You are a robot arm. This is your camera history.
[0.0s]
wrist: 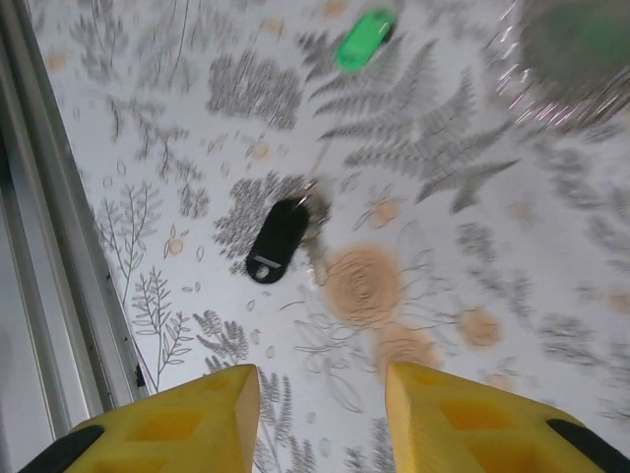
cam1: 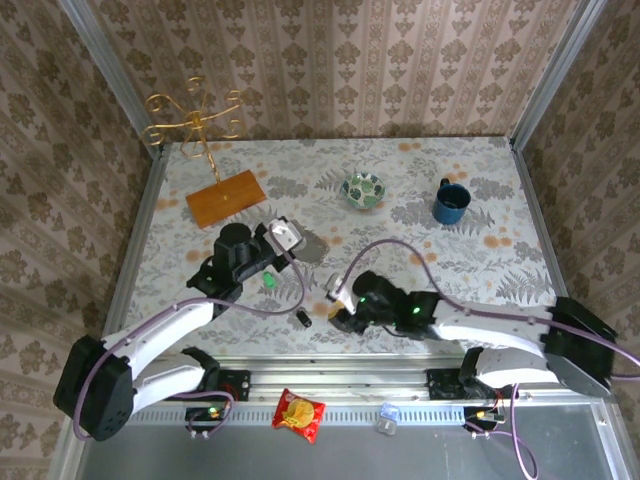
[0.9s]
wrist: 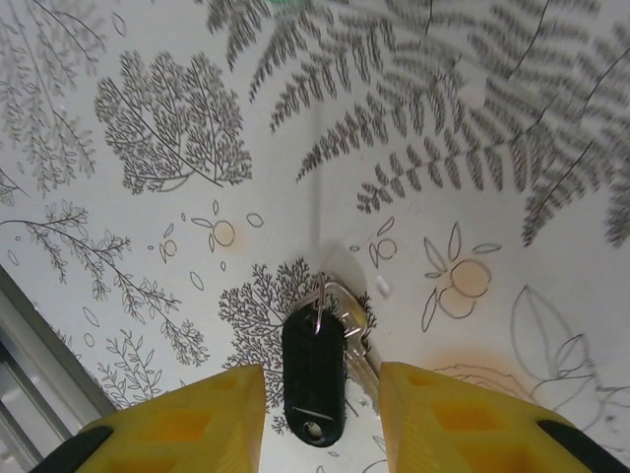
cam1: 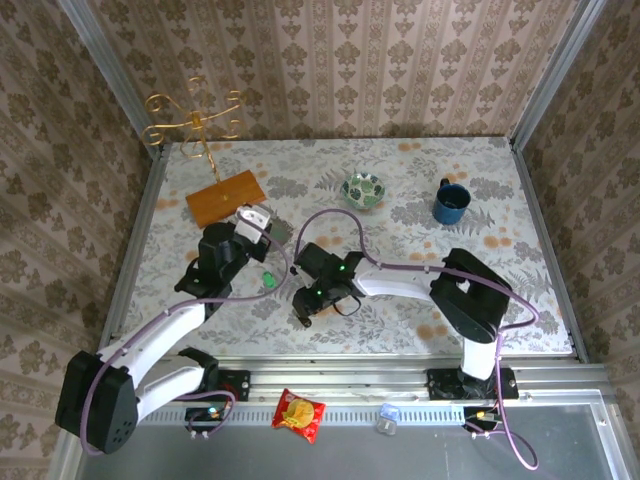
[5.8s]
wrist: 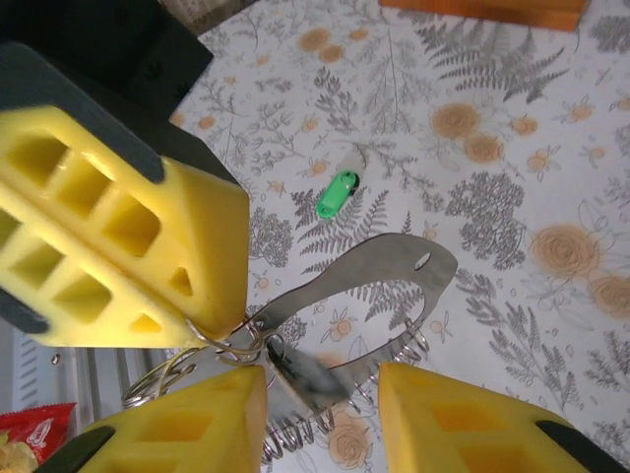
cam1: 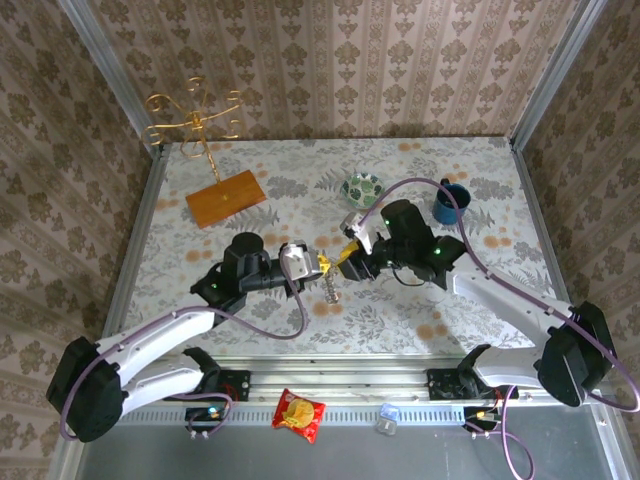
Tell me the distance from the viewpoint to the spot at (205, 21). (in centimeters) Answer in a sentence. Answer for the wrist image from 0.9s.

The spot at (205, 21) has a depth from the camera of 12.8 cm.

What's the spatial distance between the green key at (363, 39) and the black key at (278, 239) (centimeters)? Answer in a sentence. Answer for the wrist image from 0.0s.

The vector from the green key at (363, 39) to the black key at (278, 239) has a length of 14.0 cm.

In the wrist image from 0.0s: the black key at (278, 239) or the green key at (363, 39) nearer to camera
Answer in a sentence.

Between the black key at (278, 239) and the green key at (363, 39), the one closer to the camera is the black key.

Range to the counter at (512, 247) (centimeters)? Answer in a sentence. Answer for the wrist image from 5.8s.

The picture puts the counter at (512, 247) at a depth of 28.0 cm.

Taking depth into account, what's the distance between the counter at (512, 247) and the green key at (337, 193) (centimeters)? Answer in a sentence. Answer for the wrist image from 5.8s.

Measured point to point, the counter at (512, 247) and the green key at (337, 193) are 14.6 cm apart.

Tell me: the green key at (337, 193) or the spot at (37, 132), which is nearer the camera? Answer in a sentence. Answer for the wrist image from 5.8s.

Of the green key at (337, 193) and the spot at (37, 132), nearest the camera position is the spot at (37, 132).

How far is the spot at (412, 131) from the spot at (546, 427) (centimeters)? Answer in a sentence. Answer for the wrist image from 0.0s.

As the crow flies, the spot at (412, 131) to the spot at (546, 427) is 18.5 cm.

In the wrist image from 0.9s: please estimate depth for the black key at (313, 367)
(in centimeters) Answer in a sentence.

The black key at (313, 367) has a depth from the camera of 12.3 cm.

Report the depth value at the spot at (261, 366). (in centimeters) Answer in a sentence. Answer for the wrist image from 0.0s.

The z-distance from the camera to the spot at (261, 366) is 18.1 cm.

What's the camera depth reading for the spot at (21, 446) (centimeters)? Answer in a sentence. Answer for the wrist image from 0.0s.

Seen from the camera, the spot at (21, 446) lies at a depth of 17.7 cm.

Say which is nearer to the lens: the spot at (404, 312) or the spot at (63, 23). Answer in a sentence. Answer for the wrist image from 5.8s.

Of the spot at (63, 23) and the spot at (404, 312), the one nearer the lens is the spot at (63, 23).

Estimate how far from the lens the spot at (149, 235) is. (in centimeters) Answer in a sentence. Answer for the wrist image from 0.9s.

Along the camera's viewing axis, the spot at (149, 235) is 14.9 cm out.

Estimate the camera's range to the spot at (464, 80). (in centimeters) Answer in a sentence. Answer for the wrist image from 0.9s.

The spot at (464, 80) appears at a camera distance of 10.1 cm.

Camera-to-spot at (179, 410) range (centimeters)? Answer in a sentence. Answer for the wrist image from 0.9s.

The camera sees the spot at (179, 410) at a depth of 7.0 cm.

